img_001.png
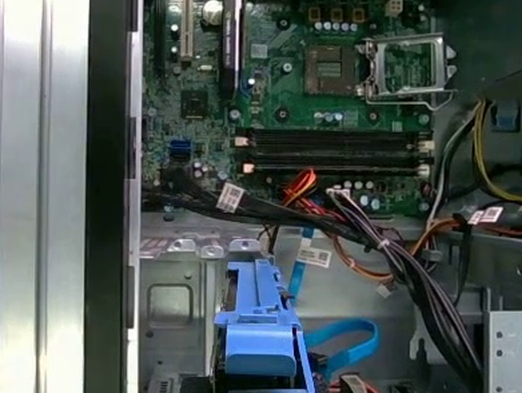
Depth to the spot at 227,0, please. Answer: About 357mm.
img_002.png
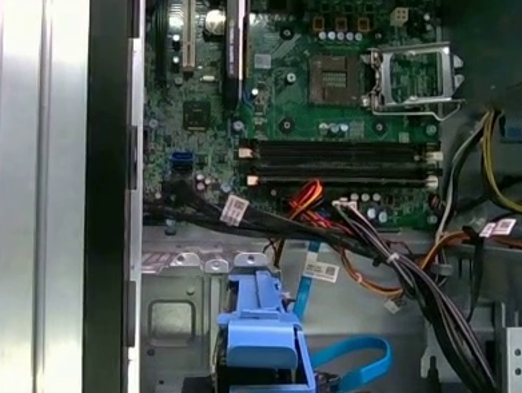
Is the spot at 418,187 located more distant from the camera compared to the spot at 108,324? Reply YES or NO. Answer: YES.
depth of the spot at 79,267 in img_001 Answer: The depth is 424mm.
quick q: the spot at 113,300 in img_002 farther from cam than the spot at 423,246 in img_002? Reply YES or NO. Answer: NO.
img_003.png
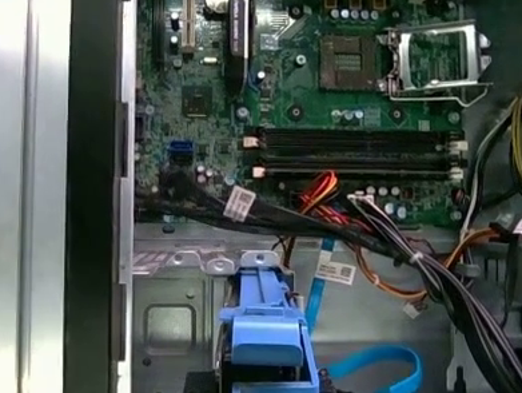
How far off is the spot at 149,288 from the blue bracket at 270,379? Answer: Looks like 265mm.
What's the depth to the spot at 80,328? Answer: 209mm.
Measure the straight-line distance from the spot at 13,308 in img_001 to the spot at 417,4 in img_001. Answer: ~414mm
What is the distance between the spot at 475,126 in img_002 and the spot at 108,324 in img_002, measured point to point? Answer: roughly 340mm
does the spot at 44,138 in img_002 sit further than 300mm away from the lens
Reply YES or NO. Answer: YES.
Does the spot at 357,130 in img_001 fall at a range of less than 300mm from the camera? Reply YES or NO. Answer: NO.
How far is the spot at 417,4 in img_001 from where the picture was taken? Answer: The camera is 444mm from the spot at 417,4 in img_001.
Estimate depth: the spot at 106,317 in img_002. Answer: It's about 247mm away.
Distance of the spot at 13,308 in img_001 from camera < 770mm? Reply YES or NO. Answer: YES.
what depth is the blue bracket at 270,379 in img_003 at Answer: Estimated at 128mm.
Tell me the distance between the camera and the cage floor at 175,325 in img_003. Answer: About 380mm.
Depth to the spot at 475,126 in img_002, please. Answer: 446mm.
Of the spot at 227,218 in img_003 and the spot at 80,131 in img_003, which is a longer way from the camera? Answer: The spot at 227,218 in img_003 is the more distant one.
